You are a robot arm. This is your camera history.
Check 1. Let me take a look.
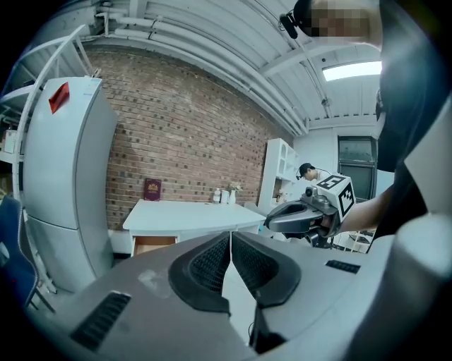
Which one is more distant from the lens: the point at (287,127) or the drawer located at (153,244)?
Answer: the point at (287,127)
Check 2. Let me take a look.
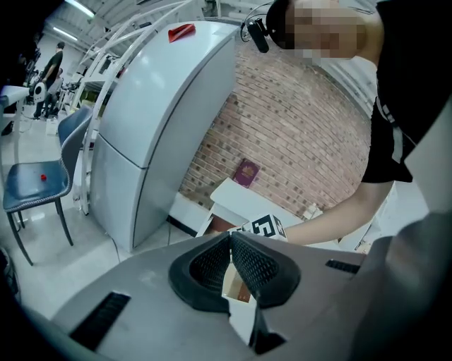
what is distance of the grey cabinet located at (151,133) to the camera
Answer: 0.34 m
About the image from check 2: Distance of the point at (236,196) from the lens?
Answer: 0.55 m
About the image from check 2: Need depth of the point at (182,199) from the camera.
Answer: 0.99 m
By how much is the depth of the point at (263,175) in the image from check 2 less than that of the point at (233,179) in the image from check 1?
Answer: 0.61 m
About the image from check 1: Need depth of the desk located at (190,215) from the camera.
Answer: 0.81 m
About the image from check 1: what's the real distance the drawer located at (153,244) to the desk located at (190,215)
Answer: 0.35 m
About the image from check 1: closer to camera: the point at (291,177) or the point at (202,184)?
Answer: the point at (202,184)
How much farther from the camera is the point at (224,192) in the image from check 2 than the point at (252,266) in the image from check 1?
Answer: 0.43 m
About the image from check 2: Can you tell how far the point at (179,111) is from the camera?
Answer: 0.41 m
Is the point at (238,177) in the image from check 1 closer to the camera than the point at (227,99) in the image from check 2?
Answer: no
